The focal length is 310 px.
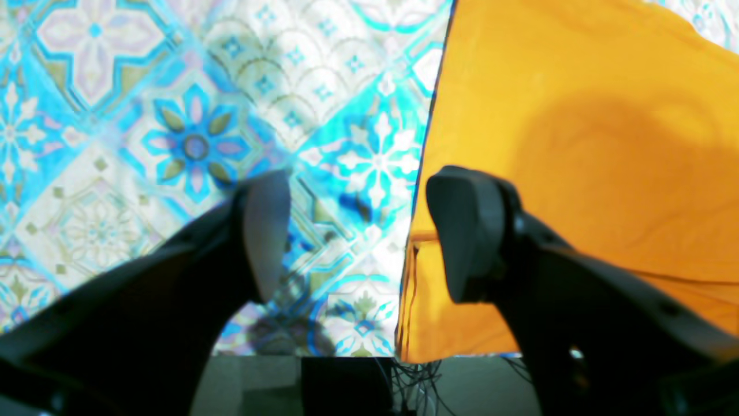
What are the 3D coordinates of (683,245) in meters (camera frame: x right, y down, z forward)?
(0.266, 0.029, 0.266)

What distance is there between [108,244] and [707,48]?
0.471 meters

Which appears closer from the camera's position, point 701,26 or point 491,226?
point 491,226

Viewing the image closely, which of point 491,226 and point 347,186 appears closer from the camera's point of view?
point 491,226

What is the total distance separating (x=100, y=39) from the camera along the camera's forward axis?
197 mm

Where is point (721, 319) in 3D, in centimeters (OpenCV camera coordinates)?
(31.5, 9.8, 27.7)

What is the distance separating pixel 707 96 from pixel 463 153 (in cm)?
20.7

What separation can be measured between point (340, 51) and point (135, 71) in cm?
13.4

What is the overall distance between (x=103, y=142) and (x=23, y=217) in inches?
2.99

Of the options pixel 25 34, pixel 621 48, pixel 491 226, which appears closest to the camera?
pixel 491 226

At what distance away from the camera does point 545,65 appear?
0.229m

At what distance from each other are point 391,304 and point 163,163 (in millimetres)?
192

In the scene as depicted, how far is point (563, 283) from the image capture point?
0.226 ft

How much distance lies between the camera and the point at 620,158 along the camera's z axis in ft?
0.813

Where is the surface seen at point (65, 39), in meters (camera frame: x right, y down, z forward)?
(-0.197, -0.109, 0.195)

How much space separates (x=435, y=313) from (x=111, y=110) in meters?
0.270

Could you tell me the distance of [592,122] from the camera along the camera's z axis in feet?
0.790

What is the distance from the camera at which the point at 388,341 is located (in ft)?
0.822

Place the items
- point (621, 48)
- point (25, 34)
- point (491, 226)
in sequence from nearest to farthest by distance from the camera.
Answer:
1. point (491, 226)
2. point (25, 34)
3. point (621, 48)

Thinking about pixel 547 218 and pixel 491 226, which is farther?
pixel 547 218

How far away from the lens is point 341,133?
0.729ft

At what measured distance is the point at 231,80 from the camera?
0.685 feet

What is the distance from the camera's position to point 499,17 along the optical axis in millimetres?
220
